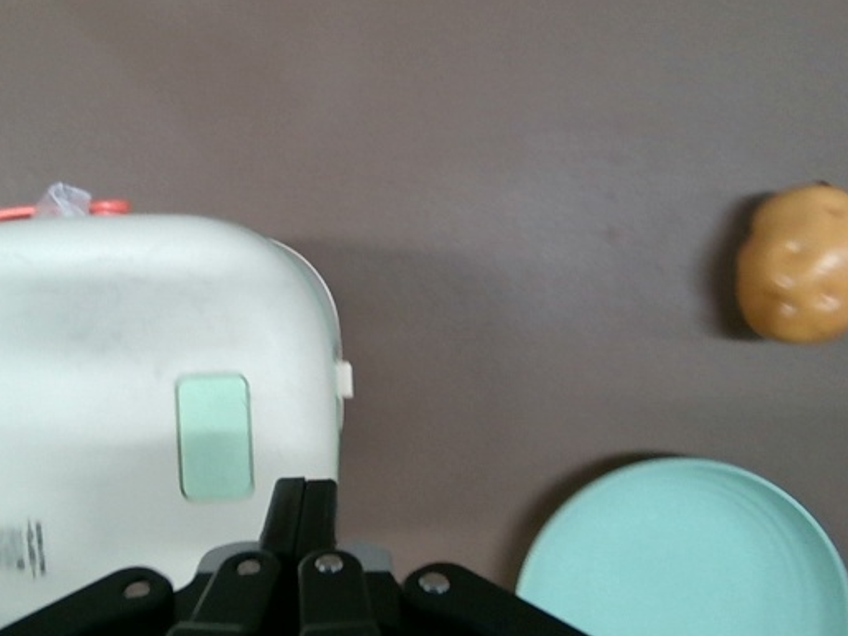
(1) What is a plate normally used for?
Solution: It is used for holding and serving food.
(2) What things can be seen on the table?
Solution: White appliance-like object, round plate, potato-like item, red item
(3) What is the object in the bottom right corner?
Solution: A turquoise plate
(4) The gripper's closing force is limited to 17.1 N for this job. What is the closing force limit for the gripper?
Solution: 17.1 N
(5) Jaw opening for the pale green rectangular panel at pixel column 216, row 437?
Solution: 2.6 cm
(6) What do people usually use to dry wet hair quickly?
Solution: A hair dryer
